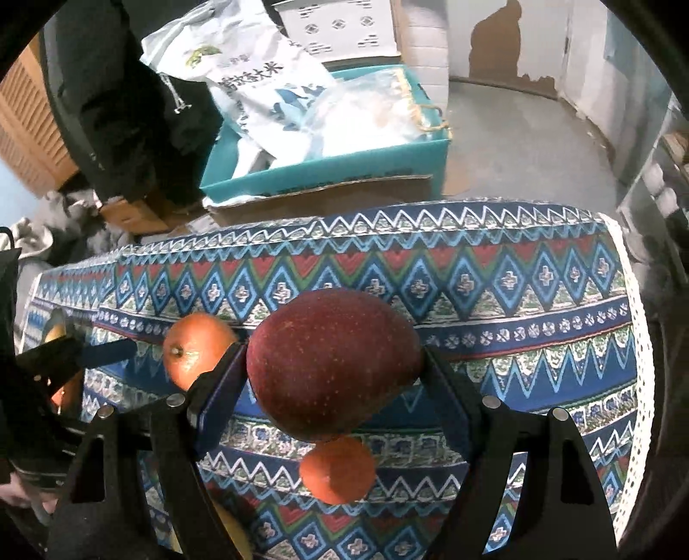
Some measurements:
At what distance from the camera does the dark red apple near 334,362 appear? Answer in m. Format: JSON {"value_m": 0.087}
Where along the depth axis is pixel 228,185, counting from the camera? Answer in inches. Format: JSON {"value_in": 13.1}
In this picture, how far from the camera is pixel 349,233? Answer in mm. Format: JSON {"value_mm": 210}
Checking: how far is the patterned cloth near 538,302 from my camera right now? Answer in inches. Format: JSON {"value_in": 6.4}
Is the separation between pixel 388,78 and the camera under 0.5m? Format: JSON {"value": true}
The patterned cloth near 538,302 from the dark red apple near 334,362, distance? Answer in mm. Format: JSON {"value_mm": 177}
